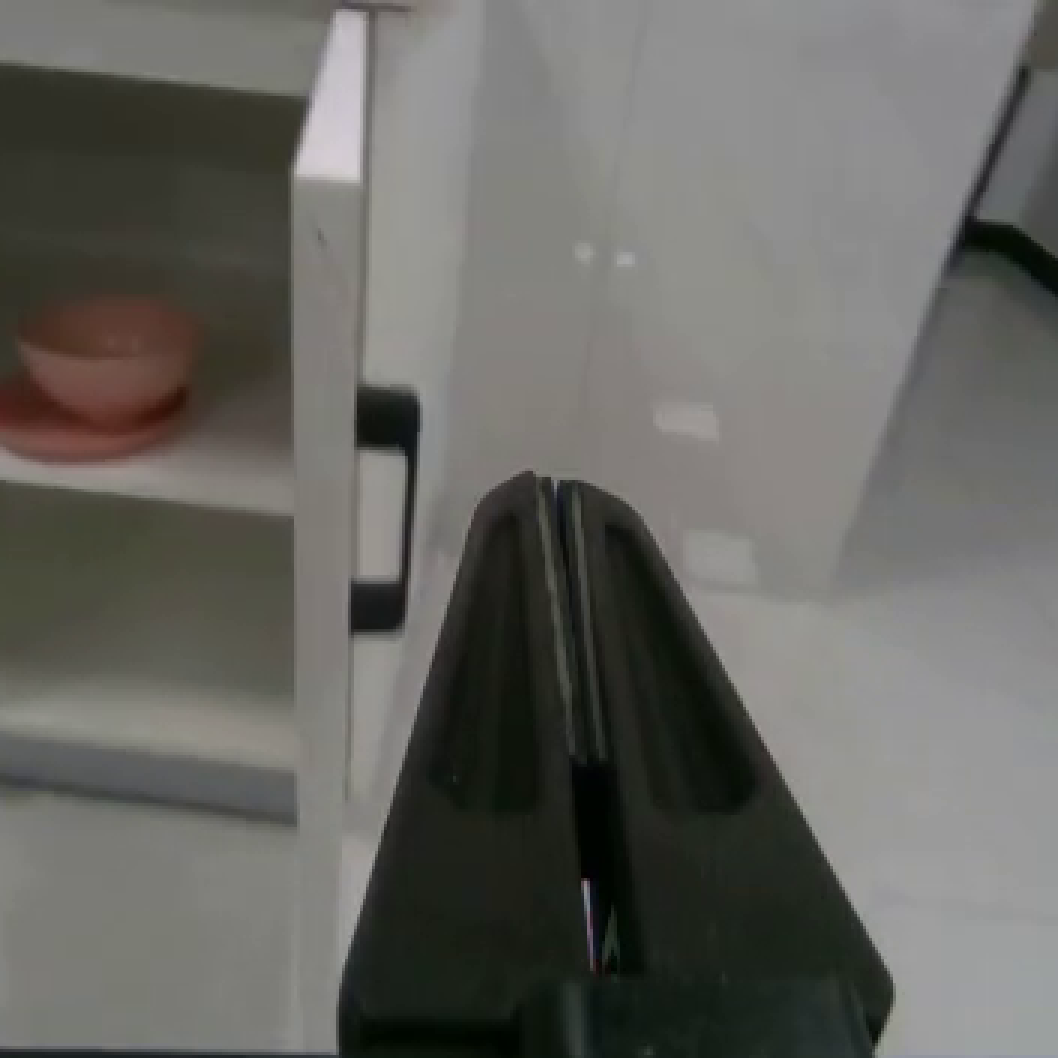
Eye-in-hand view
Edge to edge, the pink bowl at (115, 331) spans 127mm.
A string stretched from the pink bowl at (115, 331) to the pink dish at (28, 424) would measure 131mm.
